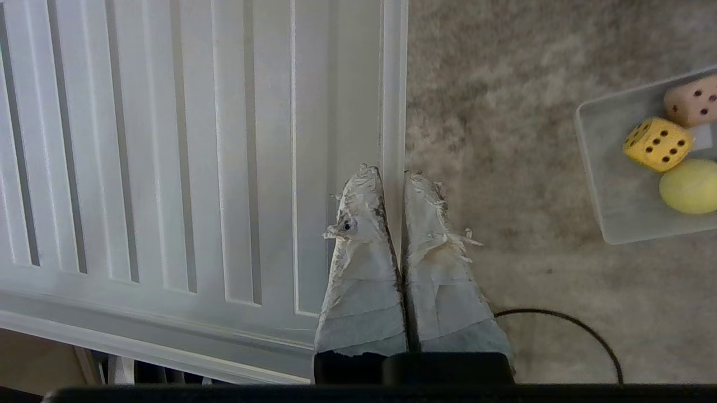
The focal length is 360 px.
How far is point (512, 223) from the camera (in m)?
0.554
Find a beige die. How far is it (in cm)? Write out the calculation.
Location: (692, 101)
Endpoints: (688, 83), (698, 126)
Apparent size = sqrt((698 - 688)**2 + (126 - 83)**2) = 44 px
True size ~ 5.0 cm
Distance from the camera = focal length * true size / apparent size = 360 * 5.0 / 44 = 40.9 cm
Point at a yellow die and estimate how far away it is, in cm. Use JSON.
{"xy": [657, 143], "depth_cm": 42.6}
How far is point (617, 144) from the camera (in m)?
0.484
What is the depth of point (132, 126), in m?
0.197
